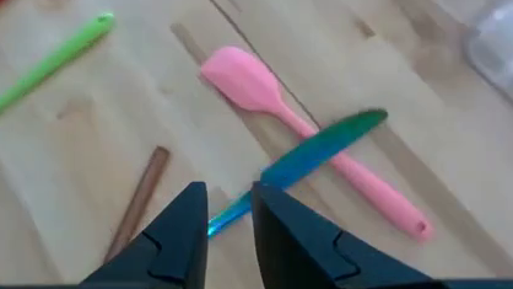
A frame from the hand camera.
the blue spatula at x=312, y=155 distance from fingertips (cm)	19.5
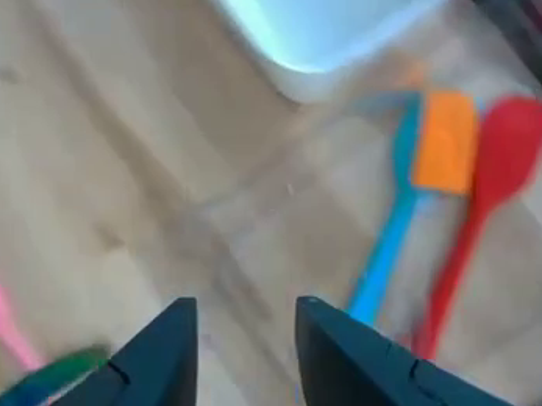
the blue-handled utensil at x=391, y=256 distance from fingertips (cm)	22.1
